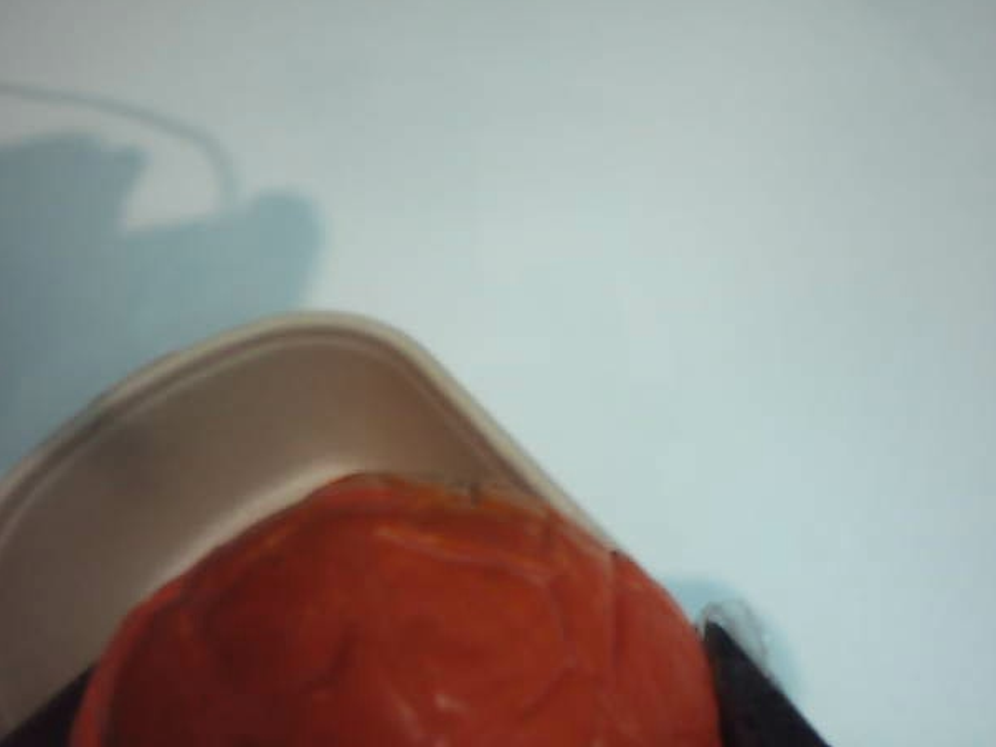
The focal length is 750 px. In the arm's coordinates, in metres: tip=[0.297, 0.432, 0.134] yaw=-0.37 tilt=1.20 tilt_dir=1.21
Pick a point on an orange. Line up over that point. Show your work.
Orange: pixel (397, 632)
Going straight down, the gripper lands at: (436, 640)
Gap right in the image ≈ 0.000 m
Gap up in the image ≈ -0.008 m
Image right, in the arm's axes = (cos(yaw), sin(yaw)) = (cos(-0.37), sin(-0.37)) = (0.932, -0.362)
Image up, in the arm's axes = (-sin(yaw), cos(yaw)) = (0.362, 0.932)
Move = gap right * image right + gap up * image up = 0.000 * (0.932, -0.362) + (-0.008) * (0.362, 0.932) = (-0.003, -0.007) m
New position = tip + move = (0.297, 0.432) + (-0.003, -0.007) = (0.294, 0.425) m
Distance to move = sqrt((-0.003)^2 + (-0.007)^2) = 0.008 m
Lined up before moving (within 0.02 m)? 0.008 < 0.02, so yes
